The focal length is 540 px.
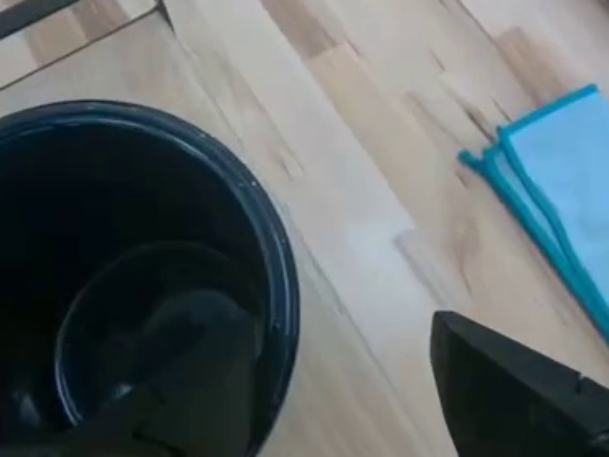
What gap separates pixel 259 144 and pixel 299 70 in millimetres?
67

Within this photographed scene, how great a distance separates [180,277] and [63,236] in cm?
4.2

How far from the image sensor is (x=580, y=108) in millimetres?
362

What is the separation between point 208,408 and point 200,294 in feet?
0.397

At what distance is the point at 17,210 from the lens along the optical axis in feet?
0.499

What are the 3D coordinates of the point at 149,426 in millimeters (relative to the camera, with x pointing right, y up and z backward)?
(-18, -23, -61)

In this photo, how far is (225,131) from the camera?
0.224 meters

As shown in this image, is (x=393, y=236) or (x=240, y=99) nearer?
(x=393, y=236)

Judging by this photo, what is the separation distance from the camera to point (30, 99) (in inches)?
8.95

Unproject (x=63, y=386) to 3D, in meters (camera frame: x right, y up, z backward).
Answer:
(-0.083, -0.054, -0.180)

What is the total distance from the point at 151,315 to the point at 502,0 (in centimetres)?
36.7

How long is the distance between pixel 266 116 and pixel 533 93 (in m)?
0.193

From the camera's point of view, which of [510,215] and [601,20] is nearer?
[510,215]

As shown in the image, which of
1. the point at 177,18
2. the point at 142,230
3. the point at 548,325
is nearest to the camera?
the point at 142,230

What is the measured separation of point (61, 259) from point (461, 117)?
29.8 cm

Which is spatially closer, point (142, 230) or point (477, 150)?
point (142, 230)

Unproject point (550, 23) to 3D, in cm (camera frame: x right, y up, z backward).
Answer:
(18.4, 15.4, -40.7)

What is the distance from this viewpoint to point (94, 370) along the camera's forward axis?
0.185 meters

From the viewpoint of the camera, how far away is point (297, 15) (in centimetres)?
41.5

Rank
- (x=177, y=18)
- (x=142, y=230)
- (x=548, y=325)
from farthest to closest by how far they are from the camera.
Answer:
1. (x=177, y=18)
2. (x=548, y=325)
3. (x=142, y=230)

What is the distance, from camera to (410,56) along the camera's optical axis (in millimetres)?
402

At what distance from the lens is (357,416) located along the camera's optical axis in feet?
0.615

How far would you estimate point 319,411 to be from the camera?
0.188m
